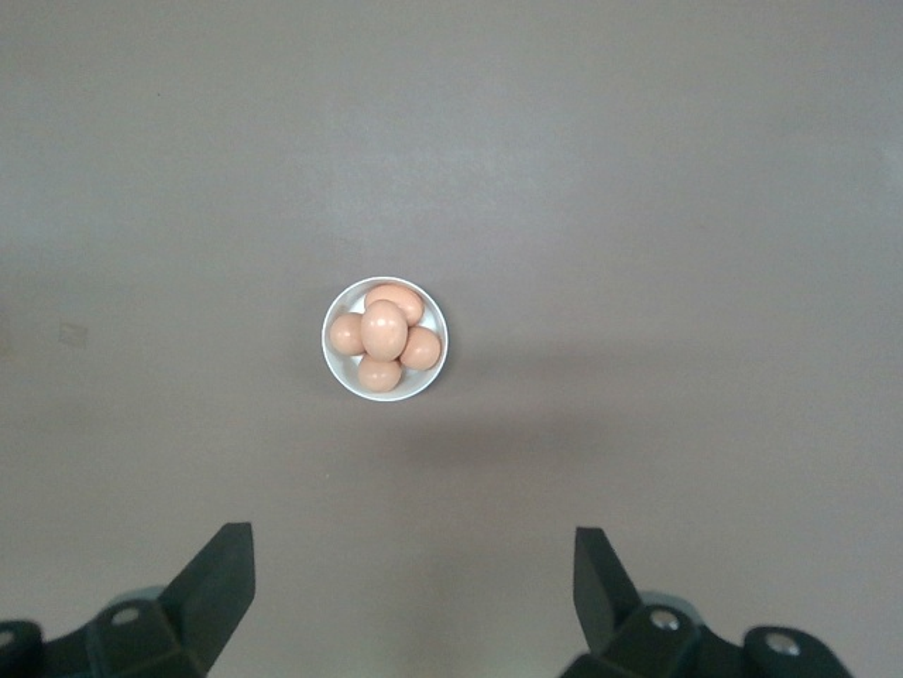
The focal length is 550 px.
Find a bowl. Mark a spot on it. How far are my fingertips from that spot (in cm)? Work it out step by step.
Where the fingertips would meet: pixel (419, 540), depth ≈ 16.4 cm
Bowl: pixel (343, 376), depth ≈ 53.1 cm
Forward = object depth − fingertip depth = 53.1 − 16.4 = 36.7 cm
Right of the fingertips ≈ -9.7 cm
Down from the fingertips ≈ -2.6 cm
Straight-line distance = √(forward² + right² + down²) = √(36.7² + (-9.7)² + (-2.6)²) = 38.0 cm
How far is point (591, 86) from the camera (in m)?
0.523
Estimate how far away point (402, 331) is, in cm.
50.6
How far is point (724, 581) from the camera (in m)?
0.599
